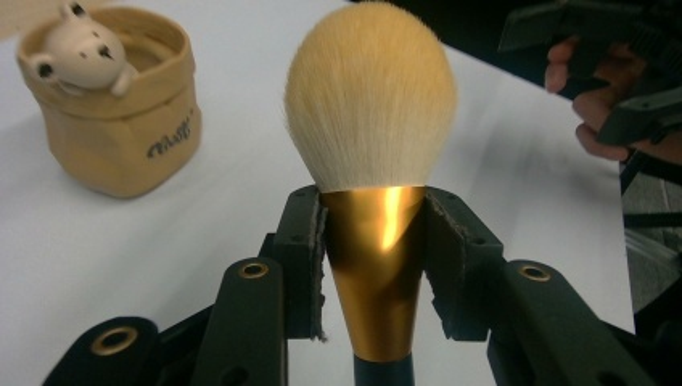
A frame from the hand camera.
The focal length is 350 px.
**Question:** Give the 3D distance separating the surface at [150, 344] and the surface at [557, 171]. Answer in a sentence.
**Answer:** Between the surface at [150, 344] and the surface at [557, 171], the distance is 353 mm.

**Question:** What depth does the camera see the surface at [211, 168] at? Answer in a sentence.
**Answer:** From the viewpoint of this photo, the surface at [211, 168] is 238 mm away.

**Question:** Can you tell how far the surface at [150, 344] is from the camera? Answer in a sentence.
**Answer:** Looking through the camera, the surface at [150, 344] is about 53 mm away.

**Question:** Compute the depth of the surface at [158, 221] in camera coordinates. Answer in a sentence.
**Answer:** The surface at [158, 221] is at a depth of 206 mm.

**Question:** Estimate the camera's range to the surface at [303, 295]. Answer in a sentence.
**Answer:** Measured from the camera, the surface at [303, 295] is 71 mm away.

